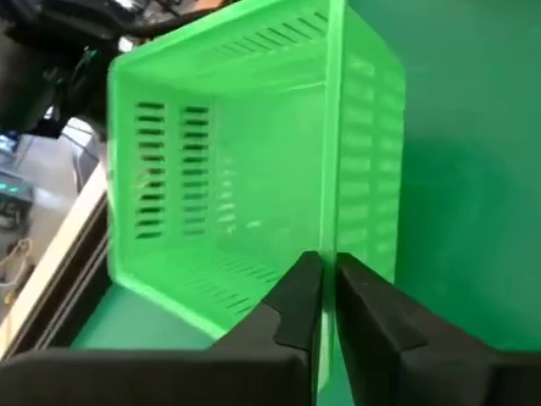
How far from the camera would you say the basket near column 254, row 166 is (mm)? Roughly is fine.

198

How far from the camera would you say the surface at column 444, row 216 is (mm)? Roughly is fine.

145

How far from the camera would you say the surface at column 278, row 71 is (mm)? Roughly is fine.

170

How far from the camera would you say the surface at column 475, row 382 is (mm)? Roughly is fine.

38

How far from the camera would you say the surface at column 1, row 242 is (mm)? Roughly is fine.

3715

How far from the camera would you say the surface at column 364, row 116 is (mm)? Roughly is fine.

115

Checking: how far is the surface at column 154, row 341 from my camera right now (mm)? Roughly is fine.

257

